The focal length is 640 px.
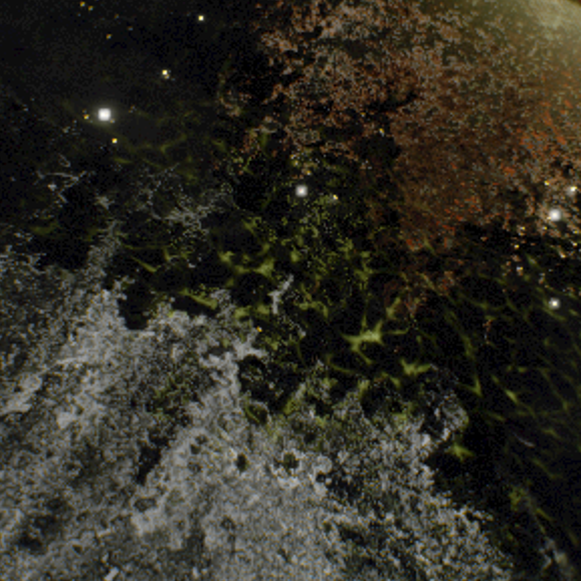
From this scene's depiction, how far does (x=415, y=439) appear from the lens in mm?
2567

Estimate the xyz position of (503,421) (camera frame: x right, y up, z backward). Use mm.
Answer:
(3068, -1827, -9238)

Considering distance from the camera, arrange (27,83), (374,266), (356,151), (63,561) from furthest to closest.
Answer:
(356,151)
(374,266)
(27,83)
(63,561)

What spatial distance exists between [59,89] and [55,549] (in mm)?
6077

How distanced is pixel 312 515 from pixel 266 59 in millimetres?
7608

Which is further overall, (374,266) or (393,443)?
(374,266)

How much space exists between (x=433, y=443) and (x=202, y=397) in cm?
311

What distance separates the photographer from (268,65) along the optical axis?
1086 cm

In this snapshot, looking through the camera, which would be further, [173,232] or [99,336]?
[173,232]

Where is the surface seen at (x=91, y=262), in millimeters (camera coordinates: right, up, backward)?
(-2309, 368, -7673)

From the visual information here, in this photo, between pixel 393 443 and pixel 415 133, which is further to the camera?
pixel 415 133

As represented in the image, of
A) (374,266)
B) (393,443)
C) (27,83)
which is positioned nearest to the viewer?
(393,443)

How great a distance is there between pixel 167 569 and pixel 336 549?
5.63 feet

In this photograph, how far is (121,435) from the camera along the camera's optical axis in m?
6.49

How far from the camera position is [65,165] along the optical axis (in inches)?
334

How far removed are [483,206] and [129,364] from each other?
8.49 metres

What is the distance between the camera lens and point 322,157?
11.1 metres

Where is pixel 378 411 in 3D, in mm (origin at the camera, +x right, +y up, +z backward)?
(1165, -1518, -8431)

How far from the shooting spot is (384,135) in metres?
12.1

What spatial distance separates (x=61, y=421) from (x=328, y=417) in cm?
313

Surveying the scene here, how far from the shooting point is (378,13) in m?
10.6

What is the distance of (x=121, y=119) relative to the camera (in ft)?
30.4

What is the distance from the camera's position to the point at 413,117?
12.5 meters
